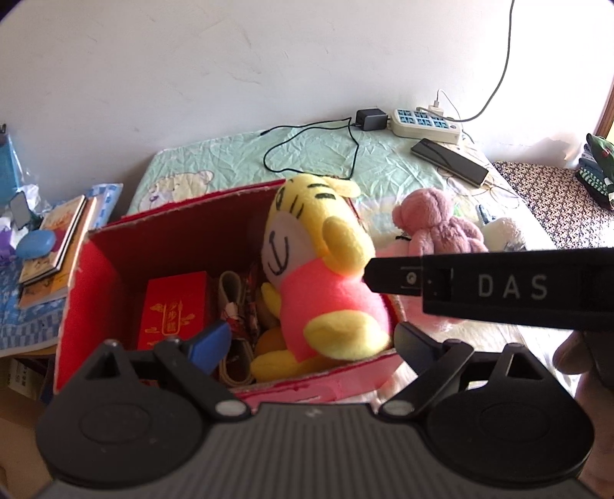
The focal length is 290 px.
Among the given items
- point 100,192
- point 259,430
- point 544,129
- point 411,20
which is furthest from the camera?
point 544,129

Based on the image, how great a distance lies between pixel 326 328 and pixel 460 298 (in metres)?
0.099

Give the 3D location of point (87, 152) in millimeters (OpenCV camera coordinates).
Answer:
(-581, -259, 515)

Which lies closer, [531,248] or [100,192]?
[531,248]

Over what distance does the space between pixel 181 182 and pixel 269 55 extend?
1.047 ft

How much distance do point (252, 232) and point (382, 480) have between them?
0.286 metres

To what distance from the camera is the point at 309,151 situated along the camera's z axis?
0.545 metres

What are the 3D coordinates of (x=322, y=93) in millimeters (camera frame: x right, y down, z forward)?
(13, -366, 574)

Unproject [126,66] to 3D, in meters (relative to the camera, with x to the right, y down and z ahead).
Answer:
(-0.403, -0.400, 0.403)

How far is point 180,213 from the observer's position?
26.7 cm

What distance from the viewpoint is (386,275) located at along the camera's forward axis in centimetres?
12.9

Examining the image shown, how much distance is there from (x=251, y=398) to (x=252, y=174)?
16.54 inches

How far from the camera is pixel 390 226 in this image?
414 mm

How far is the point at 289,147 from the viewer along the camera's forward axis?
55.6 cm

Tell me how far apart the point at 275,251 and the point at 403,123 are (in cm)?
49.1

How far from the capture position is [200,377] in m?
0.071

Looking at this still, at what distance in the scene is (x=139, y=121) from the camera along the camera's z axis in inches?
20.21

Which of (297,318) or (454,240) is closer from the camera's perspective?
(297,318)

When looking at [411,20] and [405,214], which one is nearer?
[405,214]

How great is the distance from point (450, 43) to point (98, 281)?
0.821 meters

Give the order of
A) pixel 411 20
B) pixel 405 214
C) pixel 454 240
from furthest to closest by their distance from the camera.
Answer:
pixel 411 20
pixel 405 214
pixel 454 240

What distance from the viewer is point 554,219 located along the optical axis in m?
0.601

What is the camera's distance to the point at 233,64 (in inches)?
18.89
